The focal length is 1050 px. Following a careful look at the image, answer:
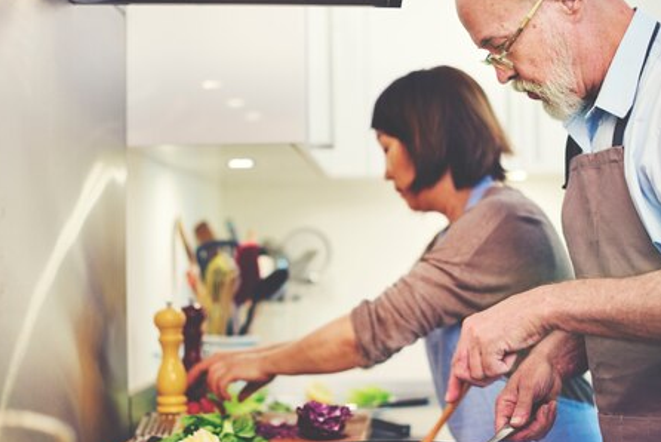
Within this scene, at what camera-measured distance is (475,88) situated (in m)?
2.06

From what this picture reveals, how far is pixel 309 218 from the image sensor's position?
3826mm

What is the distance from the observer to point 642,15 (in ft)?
4.12

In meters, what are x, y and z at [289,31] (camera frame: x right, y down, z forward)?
(-0.09, -0.39, 2.20)

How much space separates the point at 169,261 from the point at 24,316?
1.50 metres

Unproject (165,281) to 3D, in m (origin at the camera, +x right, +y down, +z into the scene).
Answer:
(-0.44, 0.16, 2.76)

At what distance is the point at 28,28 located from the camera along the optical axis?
1.40m

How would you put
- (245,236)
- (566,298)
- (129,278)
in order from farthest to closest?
(245,236) → (129,278) → (566,298)

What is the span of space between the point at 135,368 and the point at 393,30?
1344 millimetres

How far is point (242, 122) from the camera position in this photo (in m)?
2.18

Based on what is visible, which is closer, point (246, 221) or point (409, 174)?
point (409, 174)

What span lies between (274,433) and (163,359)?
1.02ft

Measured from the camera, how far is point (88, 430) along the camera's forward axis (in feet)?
5.42

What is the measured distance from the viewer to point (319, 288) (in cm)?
381

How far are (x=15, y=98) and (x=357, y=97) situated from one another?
1.87m

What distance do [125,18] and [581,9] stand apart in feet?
3.54

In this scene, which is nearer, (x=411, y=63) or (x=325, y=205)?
(x=411, y=63)

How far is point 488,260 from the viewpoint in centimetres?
186

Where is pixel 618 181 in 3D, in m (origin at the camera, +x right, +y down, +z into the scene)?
(0.34, -0.05, 1.25)

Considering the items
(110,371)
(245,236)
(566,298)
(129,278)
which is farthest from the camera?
(245,236)

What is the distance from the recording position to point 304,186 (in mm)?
3815

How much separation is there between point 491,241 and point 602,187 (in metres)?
0.60

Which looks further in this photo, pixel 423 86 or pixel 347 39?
pixel 347 39
